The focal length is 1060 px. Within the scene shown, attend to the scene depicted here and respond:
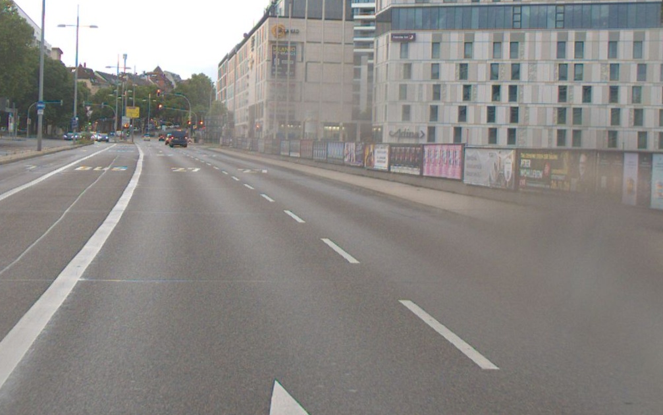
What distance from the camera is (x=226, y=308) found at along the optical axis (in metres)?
9.39

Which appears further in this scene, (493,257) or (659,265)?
(493,257)

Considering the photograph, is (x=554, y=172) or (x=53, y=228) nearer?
(x=53, y=228)

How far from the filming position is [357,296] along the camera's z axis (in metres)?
10.2

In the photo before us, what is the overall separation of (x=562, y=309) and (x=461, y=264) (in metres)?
3.17

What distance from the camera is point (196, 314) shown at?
9088 mm

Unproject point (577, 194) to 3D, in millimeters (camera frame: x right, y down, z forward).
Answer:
(4728, -252, 21168)

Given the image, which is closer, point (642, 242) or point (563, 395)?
point (563, 395)

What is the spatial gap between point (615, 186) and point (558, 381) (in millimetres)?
12704

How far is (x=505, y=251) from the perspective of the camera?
14.6 m

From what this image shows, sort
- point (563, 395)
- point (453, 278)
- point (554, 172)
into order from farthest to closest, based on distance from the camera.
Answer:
1. point (554, 172)
2. point (453, 278)
3. point (563, 395)

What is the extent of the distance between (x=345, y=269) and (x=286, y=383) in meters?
5.61

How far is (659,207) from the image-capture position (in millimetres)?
17724

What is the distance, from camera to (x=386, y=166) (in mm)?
36326

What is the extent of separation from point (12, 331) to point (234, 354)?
188 cm

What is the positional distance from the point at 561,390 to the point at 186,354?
8.19 feet

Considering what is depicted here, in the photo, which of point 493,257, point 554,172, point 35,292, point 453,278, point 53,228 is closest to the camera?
point 35,292

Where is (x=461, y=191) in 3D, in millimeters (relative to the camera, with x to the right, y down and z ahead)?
(3330, -419, 27857)

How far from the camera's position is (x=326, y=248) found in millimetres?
14955

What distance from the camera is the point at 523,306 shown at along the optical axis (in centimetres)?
993

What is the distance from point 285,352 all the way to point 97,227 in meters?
9.96

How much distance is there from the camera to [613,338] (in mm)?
8498

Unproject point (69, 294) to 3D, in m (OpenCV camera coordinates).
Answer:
(-2.56, 0.81, 10.29)
